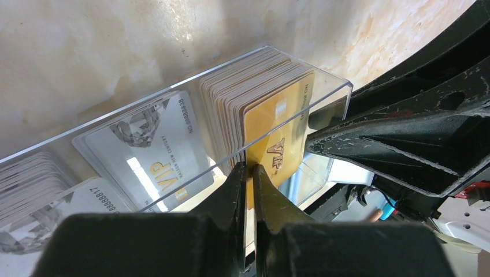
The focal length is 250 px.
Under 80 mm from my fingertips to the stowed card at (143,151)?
yes
